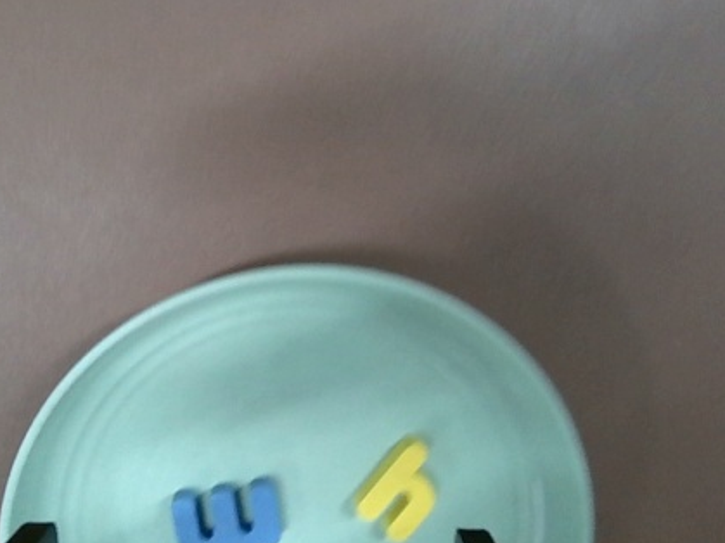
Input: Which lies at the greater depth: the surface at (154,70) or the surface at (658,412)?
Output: The surface at (658,412)
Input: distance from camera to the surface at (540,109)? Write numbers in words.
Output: Two hundred forty-one millimetres
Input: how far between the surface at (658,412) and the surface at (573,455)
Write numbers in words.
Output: Fifty-five millimetres
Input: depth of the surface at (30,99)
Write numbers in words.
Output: Two hundred ten millimetres
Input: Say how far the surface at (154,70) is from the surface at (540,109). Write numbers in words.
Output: One hundred thirty-one millimetres
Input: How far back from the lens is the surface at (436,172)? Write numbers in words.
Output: Two hundred thirty-seven millimetres
